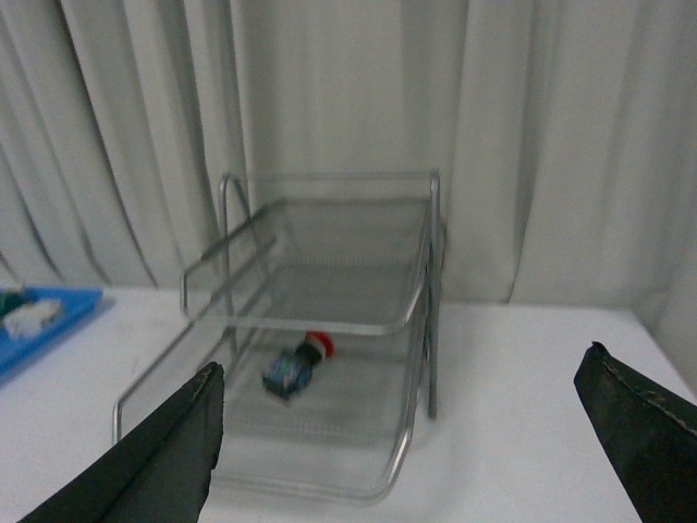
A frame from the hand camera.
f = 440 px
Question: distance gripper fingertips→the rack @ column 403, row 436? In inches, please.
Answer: 10.4

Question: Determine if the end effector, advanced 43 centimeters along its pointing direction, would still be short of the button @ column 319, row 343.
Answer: no

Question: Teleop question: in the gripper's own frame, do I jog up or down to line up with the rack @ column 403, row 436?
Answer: down

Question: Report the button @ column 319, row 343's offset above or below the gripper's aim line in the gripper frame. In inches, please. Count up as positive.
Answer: -9.3

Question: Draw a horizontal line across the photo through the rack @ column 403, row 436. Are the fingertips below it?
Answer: no

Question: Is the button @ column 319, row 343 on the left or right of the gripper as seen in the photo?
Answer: left

